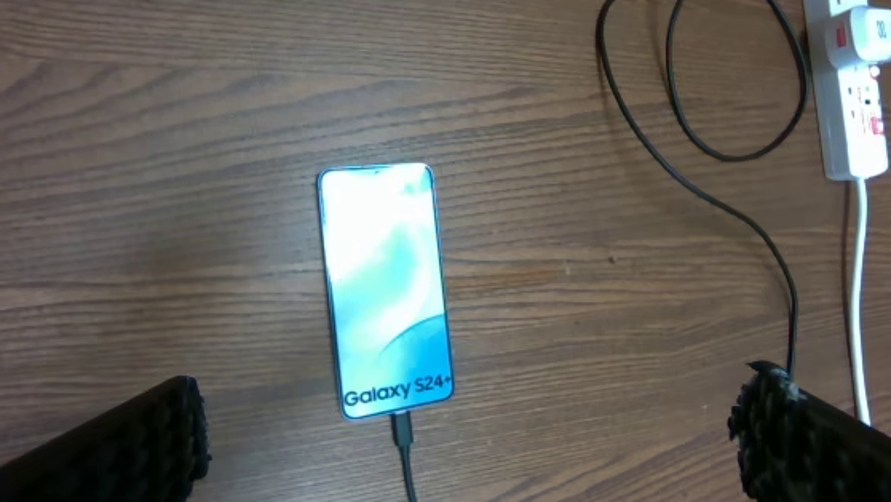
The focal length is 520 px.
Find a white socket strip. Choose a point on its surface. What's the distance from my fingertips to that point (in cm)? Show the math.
Where the fingertips would meet: pixel (451, 405), depth ≈ 9.5 cm
White socket strip: pixel (847, 91), depth ≈ 48.2 cm
Ahead = object depth - fingertip depth = 48.2 - 9.5 = 38.7 cm
Right of the fingertips ≈ 36.8 cm
Down from the fingertips ≈ -15.5 cm
Total distance = √(ahead² + right² + down²) = √(38.7² + 36.8² + (-15.5)²) = 55.6 cm
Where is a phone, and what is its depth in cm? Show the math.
Pixel: (379, 202)
Edge pixels: (374, 166), (397, 409)
Span in pixels = √((397 - 374)² + (409 - 166)²) = 244 px
True span ≈ 15.7 cm
Distance = focal length × true span / span in pixels = 520 × 15.7 / 244 = 33.5 cm
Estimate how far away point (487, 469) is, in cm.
35.9
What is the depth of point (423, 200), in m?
0.347
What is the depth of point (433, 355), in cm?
34.3
